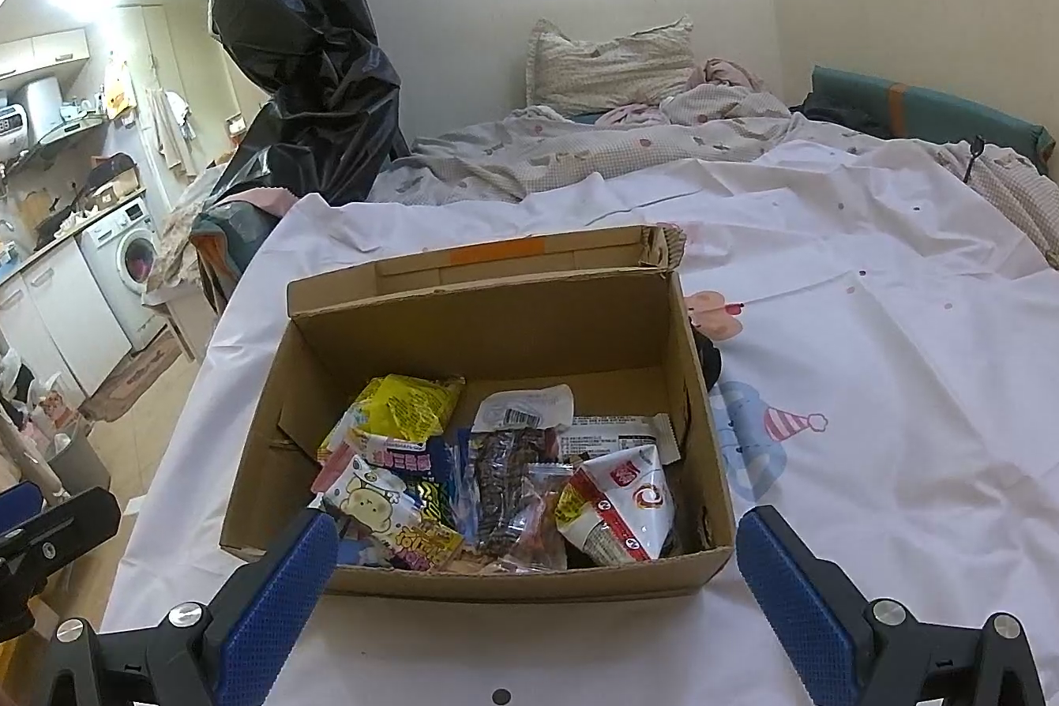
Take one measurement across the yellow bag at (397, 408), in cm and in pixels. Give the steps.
True size ~ 7.4 cm
Edge pixels: (352, 405), (452, 412)
Size in pixels = sqrt((452 - 352)**2 + (412 - 405)**2) = 100 px
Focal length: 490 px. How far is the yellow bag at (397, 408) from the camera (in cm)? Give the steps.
Depth = focal length * true size / size in pixels = 490 * 7.4 / 100 = 36.3 cm
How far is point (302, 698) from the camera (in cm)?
23.1
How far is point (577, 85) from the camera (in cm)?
139.2
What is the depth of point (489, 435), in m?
0.33
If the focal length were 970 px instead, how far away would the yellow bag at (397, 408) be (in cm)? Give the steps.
Depth = focal length * true size / size in pixels = 970 * 7.4 / 100 = 71.8 cm
